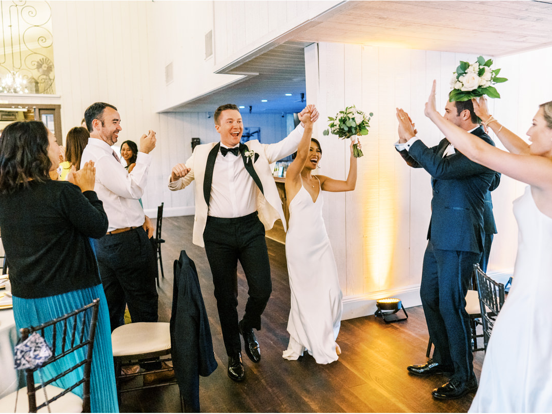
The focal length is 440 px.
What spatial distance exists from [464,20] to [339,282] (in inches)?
91.2

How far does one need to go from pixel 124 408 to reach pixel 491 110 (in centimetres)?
440

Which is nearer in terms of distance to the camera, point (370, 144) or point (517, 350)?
point (517, 350)

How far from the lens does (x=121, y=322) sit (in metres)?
3.31

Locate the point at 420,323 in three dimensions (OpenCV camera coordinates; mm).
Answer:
(1343, 1083, 4164)

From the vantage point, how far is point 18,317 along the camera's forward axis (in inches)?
83.6

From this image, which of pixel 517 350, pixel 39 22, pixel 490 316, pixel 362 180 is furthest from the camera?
pixel 39 22

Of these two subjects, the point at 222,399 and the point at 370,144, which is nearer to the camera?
the point at 222,399

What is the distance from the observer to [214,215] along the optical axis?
10.8 feet

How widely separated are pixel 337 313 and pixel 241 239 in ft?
3.32

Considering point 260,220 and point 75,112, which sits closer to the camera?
point 260,220

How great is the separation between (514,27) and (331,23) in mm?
1499

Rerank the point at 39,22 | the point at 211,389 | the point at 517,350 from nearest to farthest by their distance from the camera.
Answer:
the point at 517,350, the point at 211,389, the point at 39,22

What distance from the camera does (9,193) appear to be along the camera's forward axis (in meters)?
1.97

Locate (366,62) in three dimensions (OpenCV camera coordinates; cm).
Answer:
(86, -136, 421)

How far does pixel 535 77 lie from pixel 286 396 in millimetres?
4254

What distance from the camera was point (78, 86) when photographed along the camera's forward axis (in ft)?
35.1

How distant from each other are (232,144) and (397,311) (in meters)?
2.47

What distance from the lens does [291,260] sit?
351cm

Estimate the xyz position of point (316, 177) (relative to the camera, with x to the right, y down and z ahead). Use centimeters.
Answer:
(34, -26, 378)

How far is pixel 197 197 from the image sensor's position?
332 cm

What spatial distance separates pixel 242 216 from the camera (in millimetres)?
3279

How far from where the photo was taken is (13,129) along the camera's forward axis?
77.6 inches
